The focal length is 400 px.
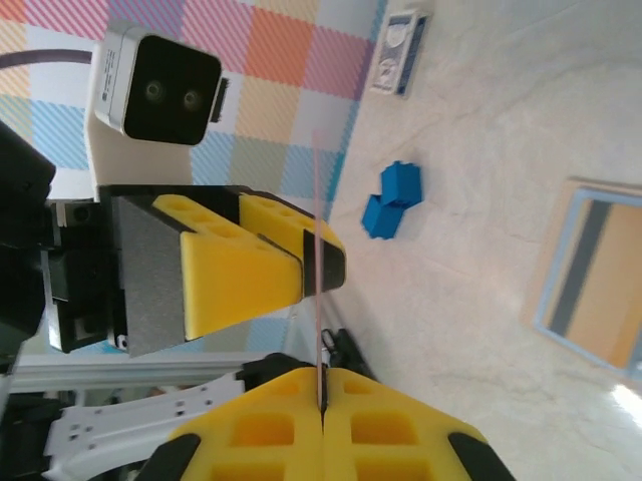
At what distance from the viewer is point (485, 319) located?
0.315 meters

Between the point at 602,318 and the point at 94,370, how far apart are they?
69.6 centimetres

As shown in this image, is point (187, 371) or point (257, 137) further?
point (187, 371)

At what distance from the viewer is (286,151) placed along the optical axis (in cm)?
63.4

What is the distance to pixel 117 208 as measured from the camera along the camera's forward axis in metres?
0.141

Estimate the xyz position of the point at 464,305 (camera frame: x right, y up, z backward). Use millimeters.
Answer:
(128, -54, -337)

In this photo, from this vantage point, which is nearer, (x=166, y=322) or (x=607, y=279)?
(x=166, y=322)

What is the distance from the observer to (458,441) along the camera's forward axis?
60mm

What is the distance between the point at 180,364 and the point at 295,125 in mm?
466

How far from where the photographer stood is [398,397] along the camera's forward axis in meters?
0.075

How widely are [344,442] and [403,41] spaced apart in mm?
456

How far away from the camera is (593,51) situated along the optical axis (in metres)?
0.248

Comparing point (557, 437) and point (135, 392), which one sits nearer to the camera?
point (557, 437)

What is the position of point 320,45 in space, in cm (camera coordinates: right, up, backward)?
(0.6, 28.7, -57.3)

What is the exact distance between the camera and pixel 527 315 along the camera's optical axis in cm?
27.8

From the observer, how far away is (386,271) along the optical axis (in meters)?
0.463

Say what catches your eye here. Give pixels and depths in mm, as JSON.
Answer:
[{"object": "blue-patterned card box", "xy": [399, 40], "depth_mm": 439}]

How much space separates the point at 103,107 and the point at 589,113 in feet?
0.904
